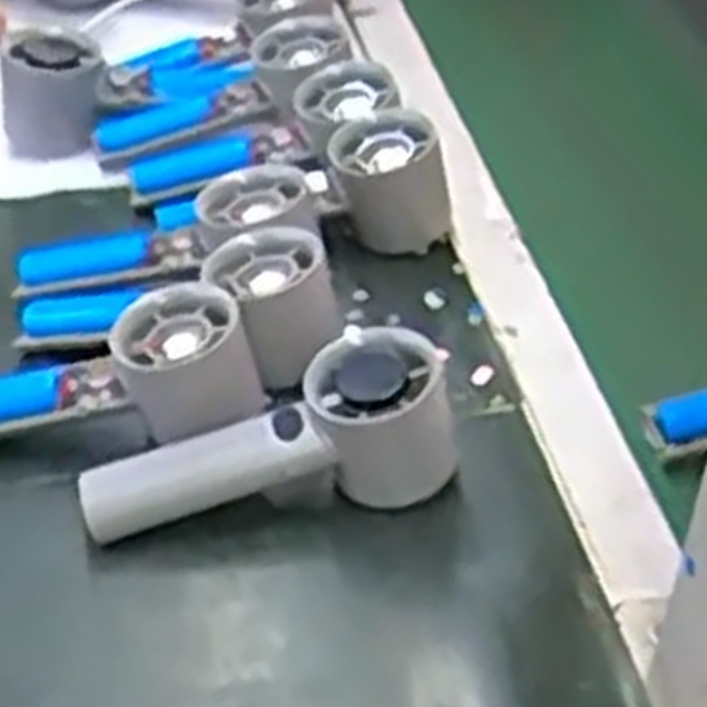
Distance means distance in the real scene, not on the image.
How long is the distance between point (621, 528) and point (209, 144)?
35.1cm

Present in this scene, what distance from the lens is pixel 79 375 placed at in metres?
0.656

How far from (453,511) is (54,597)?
0.172m

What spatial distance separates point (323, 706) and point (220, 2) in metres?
0.574

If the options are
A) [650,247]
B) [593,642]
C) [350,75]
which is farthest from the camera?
[650,247]

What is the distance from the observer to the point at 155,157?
0.836 m

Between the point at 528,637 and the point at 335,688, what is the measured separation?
7.8 cm

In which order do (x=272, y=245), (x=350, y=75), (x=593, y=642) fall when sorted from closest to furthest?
(x=593, y=642) → (x=272, y=245) → (x=350, y=75)

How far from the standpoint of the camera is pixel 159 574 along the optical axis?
0.614 meters

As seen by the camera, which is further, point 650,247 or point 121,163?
point 650,247

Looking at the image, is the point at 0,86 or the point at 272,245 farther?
the point at 0,86

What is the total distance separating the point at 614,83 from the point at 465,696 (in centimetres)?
69.2

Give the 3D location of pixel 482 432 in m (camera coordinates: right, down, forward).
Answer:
(0.060, 0.037, 0.678)

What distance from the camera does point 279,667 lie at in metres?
0.578

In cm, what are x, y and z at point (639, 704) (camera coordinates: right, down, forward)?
(10.6, 13.0, 54.0)

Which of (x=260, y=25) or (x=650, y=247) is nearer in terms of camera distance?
(x=260, y=25)

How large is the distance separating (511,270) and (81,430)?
0.250 meters

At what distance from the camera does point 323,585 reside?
0.607 metres

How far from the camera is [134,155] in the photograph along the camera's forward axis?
33.19 inches

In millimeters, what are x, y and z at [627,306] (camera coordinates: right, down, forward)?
(208, -36, 1108)

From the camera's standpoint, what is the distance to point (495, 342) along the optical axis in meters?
0.721

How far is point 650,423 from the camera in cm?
66.8

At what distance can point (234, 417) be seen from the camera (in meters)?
0.658
